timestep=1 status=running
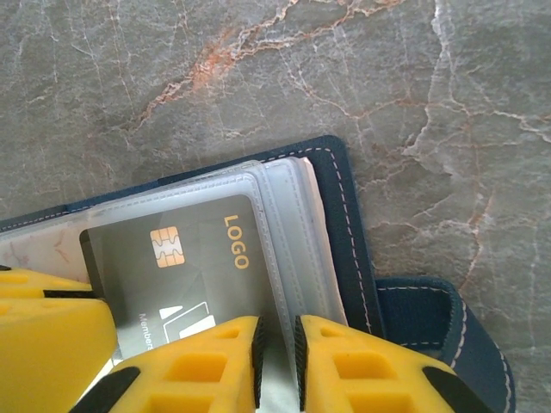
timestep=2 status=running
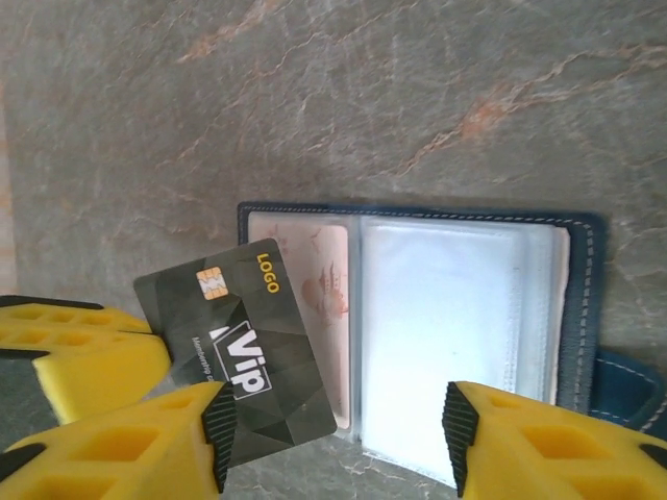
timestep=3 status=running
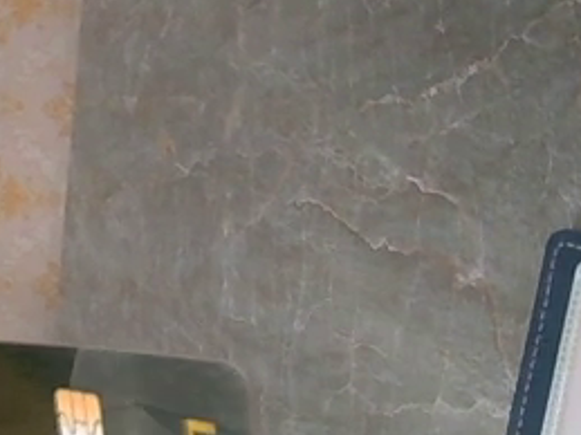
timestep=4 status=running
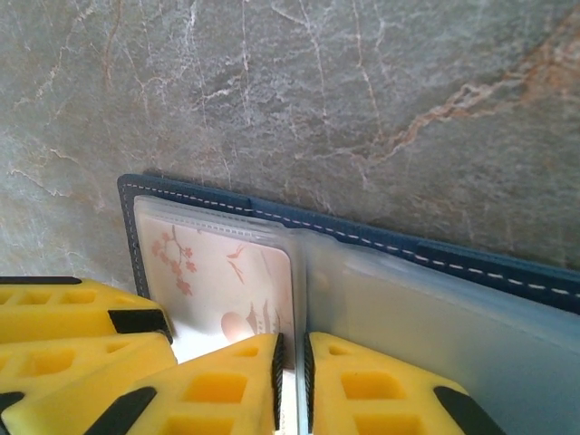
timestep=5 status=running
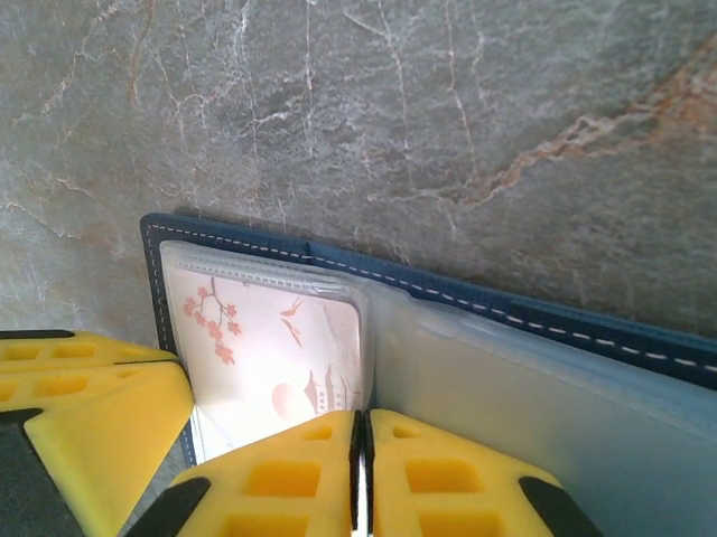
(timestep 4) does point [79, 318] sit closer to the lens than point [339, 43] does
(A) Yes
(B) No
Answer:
(B)
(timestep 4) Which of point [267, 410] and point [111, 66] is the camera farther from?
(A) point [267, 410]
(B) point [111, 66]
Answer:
(B)
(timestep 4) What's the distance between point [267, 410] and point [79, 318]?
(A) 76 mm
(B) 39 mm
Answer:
(A)
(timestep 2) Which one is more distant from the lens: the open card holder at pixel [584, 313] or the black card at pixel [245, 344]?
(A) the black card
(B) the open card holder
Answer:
(A)
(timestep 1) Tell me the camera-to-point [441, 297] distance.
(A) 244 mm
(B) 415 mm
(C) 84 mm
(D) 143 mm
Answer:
(C)
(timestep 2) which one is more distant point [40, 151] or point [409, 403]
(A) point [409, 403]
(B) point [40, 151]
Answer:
(B)
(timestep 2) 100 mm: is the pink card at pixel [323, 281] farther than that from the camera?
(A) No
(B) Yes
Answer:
(B)
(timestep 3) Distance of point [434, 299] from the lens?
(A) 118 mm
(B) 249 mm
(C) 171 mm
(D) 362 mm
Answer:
(B)
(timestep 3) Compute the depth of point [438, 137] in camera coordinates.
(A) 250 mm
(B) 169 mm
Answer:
(A)
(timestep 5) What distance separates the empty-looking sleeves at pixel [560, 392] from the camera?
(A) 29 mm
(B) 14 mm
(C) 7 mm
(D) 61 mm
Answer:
(D)
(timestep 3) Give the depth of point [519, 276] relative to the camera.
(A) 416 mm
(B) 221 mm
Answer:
(B)
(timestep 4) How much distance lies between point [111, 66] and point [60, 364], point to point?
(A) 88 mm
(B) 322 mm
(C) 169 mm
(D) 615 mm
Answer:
(A)
